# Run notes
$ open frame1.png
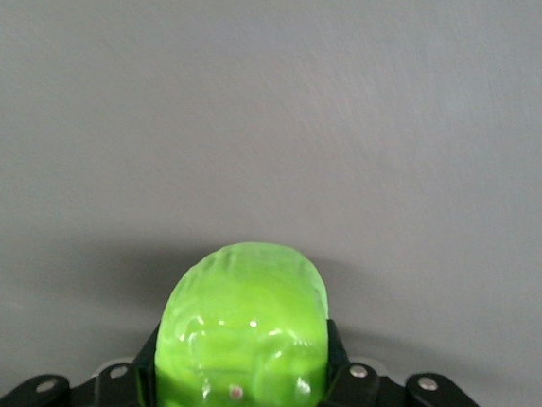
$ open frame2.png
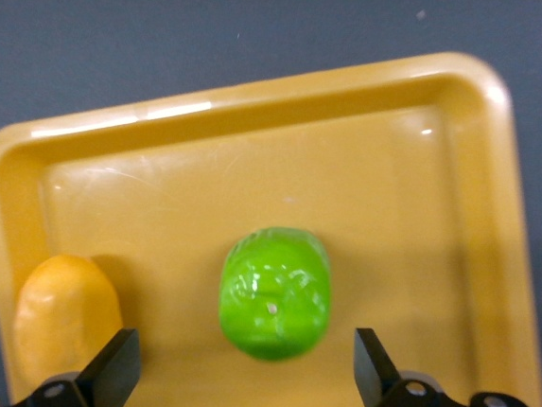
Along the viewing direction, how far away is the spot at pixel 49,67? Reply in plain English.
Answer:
Looks like 25.5 centimetres.
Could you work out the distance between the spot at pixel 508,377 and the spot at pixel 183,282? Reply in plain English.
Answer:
roughly 21.9 centimetres
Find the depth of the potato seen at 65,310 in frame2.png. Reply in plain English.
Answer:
Somewhere near 20.4 centimetres.
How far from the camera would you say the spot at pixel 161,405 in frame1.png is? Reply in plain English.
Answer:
11.3 centimetres, roughly.
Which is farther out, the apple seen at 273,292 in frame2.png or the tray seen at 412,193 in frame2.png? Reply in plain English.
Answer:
I'd go with the tray.
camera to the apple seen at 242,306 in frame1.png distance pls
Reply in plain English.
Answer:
About 11.5 centimetres.
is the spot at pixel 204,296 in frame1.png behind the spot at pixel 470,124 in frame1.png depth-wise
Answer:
nope
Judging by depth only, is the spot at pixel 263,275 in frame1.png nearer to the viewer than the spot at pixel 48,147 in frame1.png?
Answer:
yep
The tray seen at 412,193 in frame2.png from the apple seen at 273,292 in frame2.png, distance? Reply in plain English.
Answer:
Somewhere around 12.5 centimetres.
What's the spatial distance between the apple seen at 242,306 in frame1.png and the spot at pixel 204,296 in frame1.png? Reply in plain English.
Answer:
approx 1.3 centimetres
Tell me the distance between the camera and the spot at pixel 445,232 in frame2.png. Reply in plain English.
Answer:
It's roughly 24.8 centimetres from the lens.
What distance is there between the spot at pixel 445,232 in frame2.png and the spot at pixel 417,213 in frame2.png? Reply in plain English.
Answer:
approx 2.2 centimetres
